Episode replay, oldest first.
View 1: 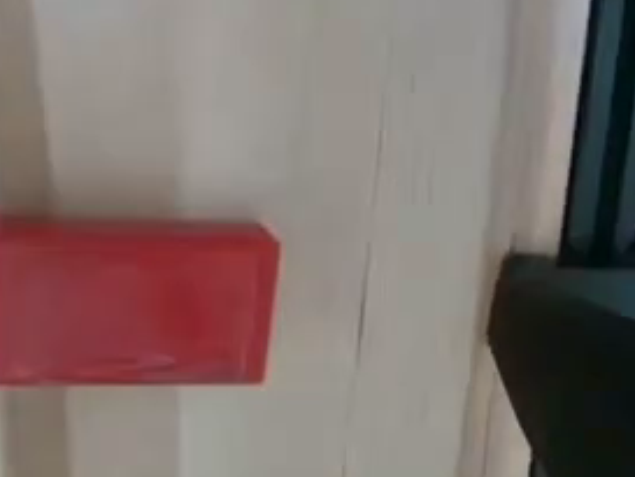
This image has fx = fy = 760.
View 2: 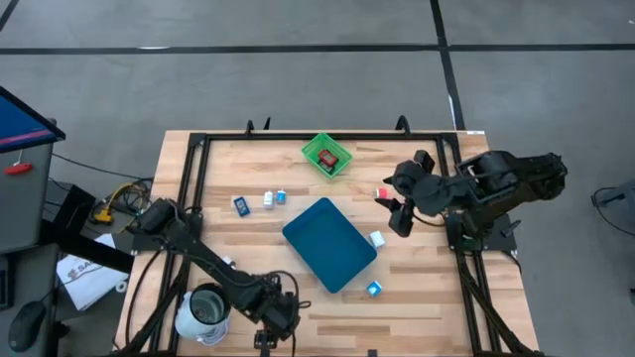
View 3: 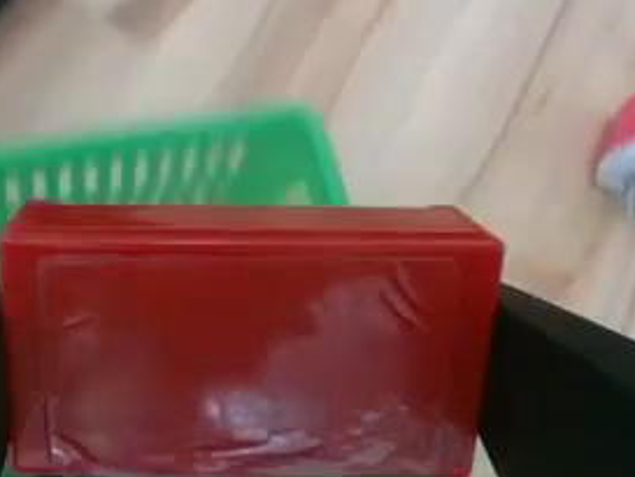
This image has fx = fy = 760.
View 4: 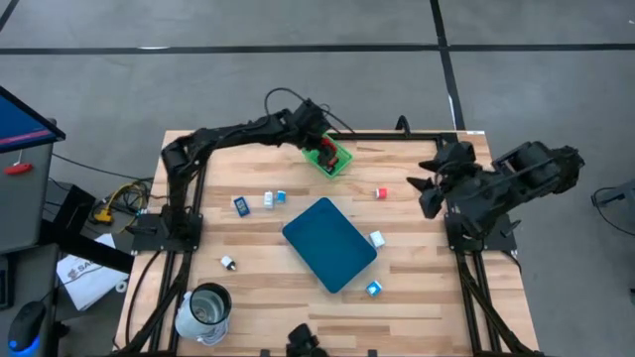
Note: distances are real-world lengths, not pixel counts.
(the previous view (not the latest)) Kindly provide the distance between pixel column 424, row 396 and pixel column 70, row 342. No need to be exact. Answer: Close to 4cm.
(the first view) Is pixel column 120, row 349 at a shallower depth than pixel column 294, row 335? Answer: yep
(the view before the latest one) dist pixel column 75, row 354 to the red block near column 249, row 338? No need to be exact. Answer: 2cm
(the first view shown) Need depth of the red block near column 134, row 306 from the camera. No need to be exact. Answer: 17cm, roughly.
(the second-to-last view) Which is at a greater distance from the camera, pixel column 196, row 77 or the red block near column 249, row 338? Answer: Looks like pixel column 196, row 77.
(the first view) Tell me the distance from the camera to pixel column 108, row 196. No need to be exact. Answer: I'd say 17cm.
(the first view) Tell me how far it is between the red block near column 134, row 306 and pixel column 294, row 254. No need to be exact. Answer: roughly 4cm
